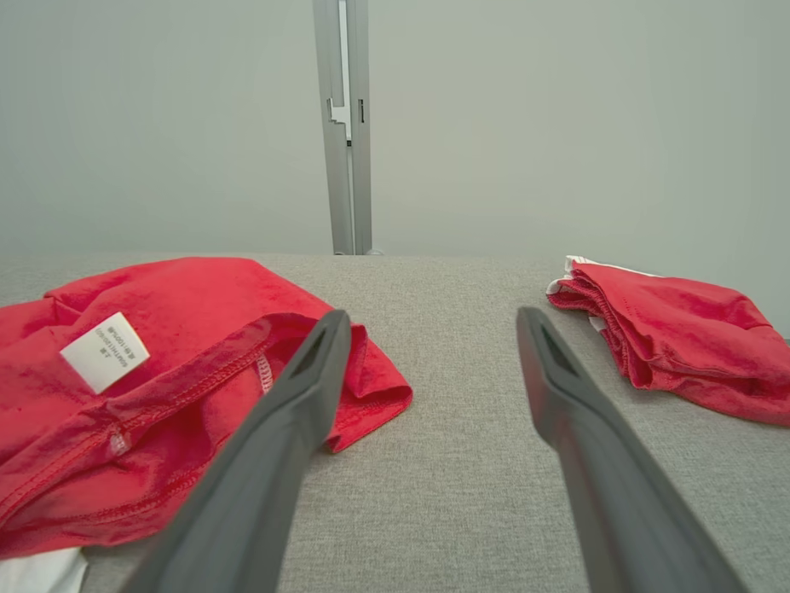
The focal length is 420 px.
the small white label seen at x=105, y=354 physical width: 32 millimetres.
